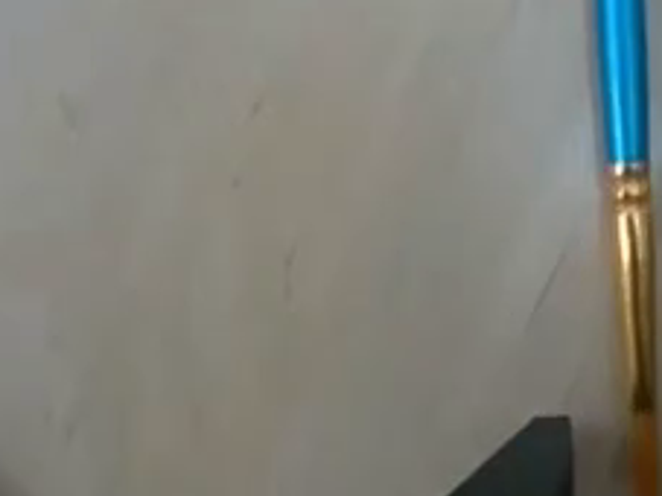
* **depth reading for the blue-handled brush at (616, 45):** 9.8 cm
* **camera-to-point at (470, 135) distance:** 10.3 cm
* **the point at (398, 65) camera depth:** 10.3 cm
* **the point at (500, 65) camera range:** 10.2 cm
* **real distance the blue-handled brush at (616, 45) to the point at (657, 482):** 5.0 cm
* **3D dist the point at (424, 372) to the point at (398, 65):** 3.3 cm
